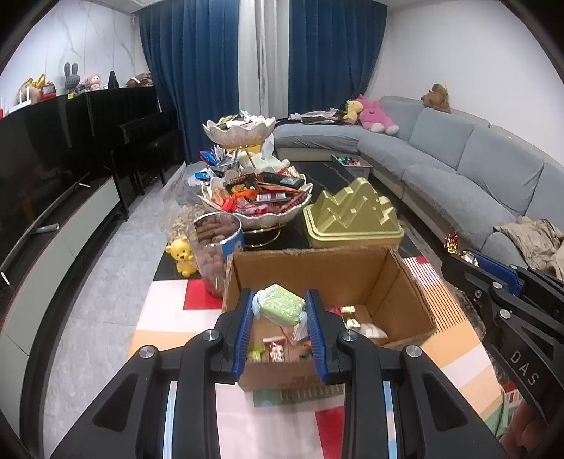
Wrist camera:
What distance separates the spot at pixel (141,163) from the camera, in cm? 162.9 centimeters.
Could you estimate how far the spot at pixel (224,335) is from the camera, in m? 0.079 meters.
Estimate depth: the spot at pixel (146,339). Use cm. 31.9 centimeters.
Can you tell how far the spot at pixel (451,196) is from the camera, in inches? 31.6 inches.
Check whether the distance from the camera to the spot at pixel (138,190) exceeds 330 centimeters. No.
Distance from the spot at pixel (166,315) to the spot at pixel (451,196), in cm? 120.2 centimeters.
